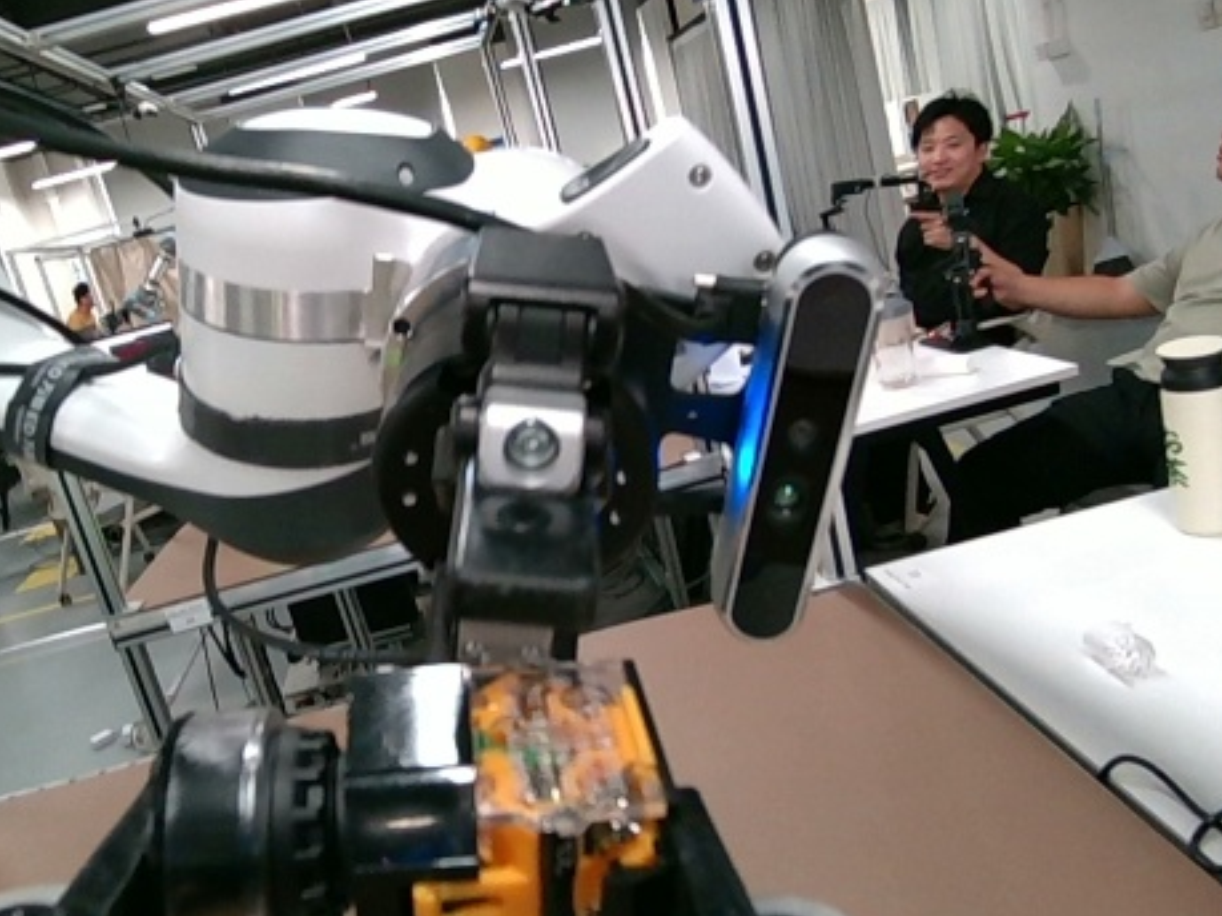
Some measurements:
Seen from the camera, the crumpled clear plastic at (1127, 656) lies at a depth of 965 mm.
